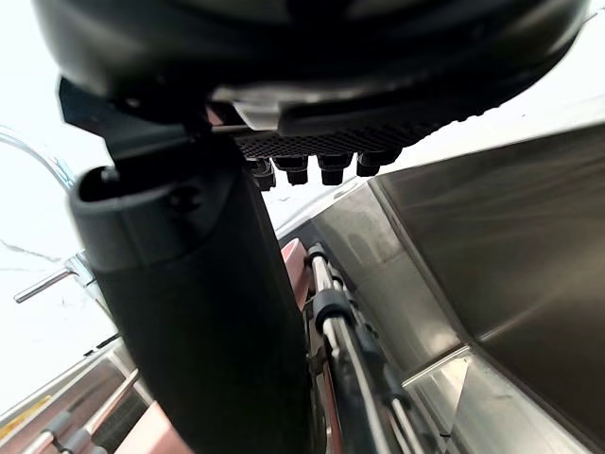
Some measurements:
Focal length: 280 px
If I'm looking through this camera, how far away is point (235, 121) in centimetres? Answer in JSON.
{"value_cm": 6.3}
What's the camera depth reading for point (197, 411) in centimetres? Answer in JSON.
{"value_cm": 5.5}
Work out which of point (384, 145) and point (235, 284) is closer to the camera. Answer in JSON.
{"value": "point (235, 284)"}
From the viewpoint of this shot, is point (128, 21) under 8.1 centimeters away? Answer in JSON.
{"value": true}
